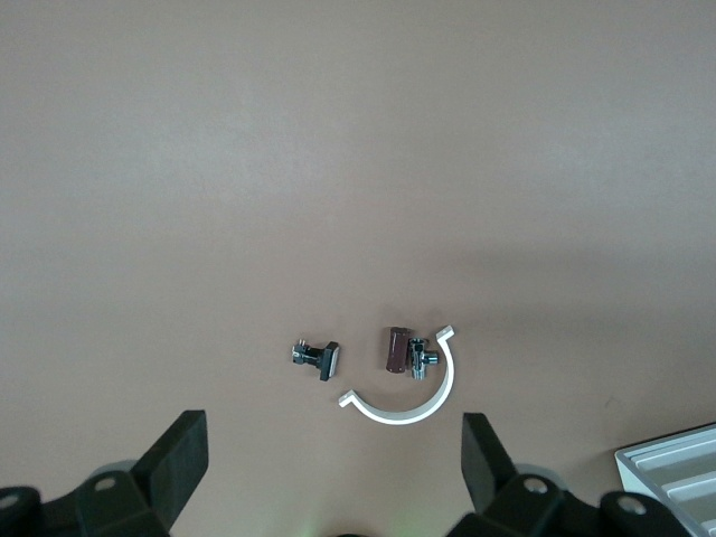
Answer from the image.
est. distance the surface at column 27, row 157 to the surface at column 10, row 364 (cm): 31.7
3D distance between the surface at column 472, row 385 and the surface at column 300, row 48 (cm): 53.5
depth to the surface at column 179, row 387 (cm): 66.3
